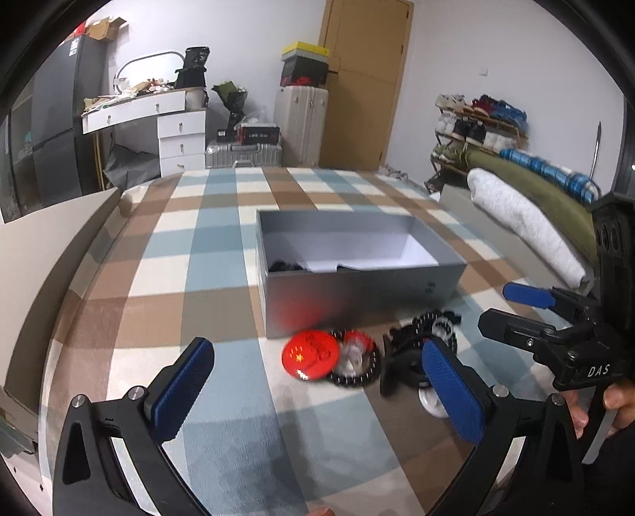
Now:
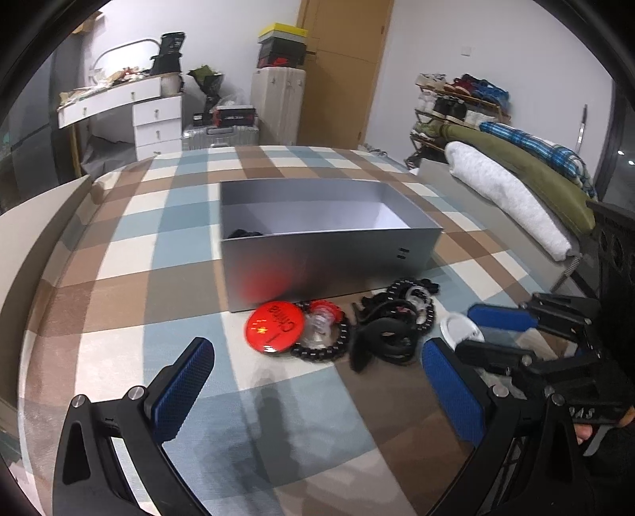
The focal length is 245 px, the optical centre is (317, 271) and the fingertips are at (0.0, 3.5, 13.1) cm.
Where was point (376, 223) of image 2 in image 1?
[404, 253]
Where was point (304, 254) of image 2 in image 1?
[341, 289]
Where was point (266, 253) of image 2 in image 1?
[306, 287]
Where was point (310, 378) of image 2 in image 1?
[343, 403]
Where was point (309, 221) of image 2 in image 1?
[341, 251]
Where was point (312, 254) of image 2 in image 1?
[348, 289]
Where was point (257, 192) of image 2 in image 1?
[293, 223]
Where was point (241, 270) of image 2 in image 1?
[281, 300]
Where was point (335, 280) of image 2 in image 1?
[367, 311]
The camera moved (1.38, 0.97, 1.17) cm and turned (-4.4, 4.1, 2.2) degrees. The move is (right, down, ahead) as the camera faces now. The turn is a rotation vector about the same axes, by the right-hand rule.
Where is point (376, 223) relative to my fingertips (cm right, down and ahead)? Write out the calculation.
Match in image 1: (404, 253)
Lens distortion: small
Without the rotation = (404, 253) rotated by (4.4, -4.1, -2.2) degrees = (384, 232)
Disparity in y = 232 − 223 = 9 px, too small to triangulate
Depth ≈ 28.5 cm
Right of the camera ≈ 7.2 cm
Down from the camera ≈ -5.8 cm
From the fingertips = (right, down, depth) − fingertips = (7.2, -5.8, 28.5) − (0.0, 3.5, 13.1) = (7.2, -9.3, 15.4) cm
Between the fingers? no
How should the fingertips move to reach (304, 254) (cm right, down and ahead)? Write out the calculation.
Match in image 1: (341, 289)
Lens distortion: small
Without the rotation = (341, 289) rotated by (4.4, -4.1, -2.2) degrees = (324, 270)
Disparity in x = 324 − 304 = 20 px
Pixels from centre = 324 − 317 = 7 px
Depth = (focal length × move right − pixels from centre × move ahead) ÷ disparity = (245 × 1.38 − 7 × 1.17) ÷ 20 = (338.1 − 8.19) ÷ 20 = 329.91 ÷ 20 = 16.5 cm
Right of the camera = (x − centre x) × depth ÷ focal length = (304 − 317) × 16.5 ÷ 245 = -0.9 cm
Down from the camera = (y − centre y) × depth ÷ focal length = (254 − 271) × 16.5 ÷ 245 = -1.1 cm
From the fingertips = (right, down, depth) − fingertips = (-0.9, -1.1, 16.5) − (0.0, 3.5, 13.1) = (-0.9, -4.6, 3.4) cm
Between the fingers? no
